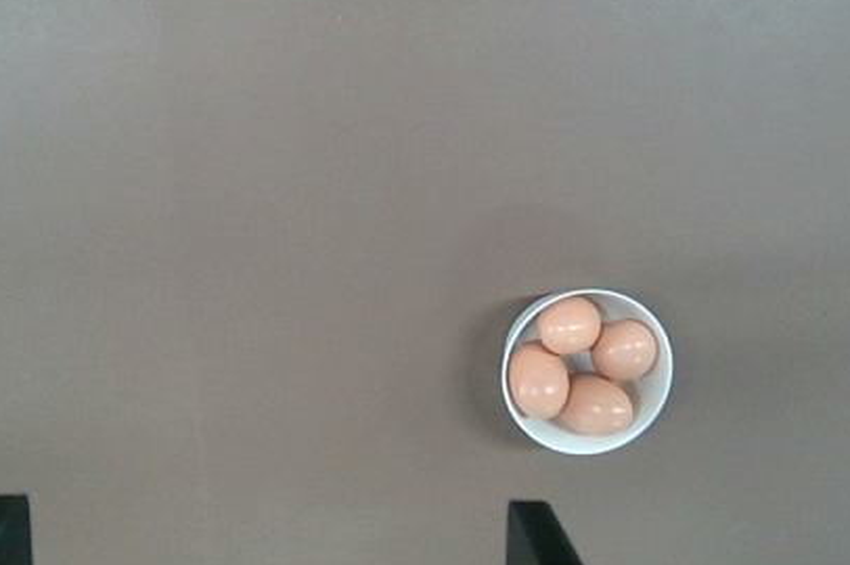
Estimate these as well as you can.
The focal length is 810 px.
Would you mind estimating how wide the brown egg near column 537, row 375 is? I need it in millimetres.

The physical width of the brown egg near column 537, row 375 comes out to 40 millimeters.

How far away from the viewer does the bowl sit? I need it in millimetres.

The depth of the bowl is 572 millimeters.

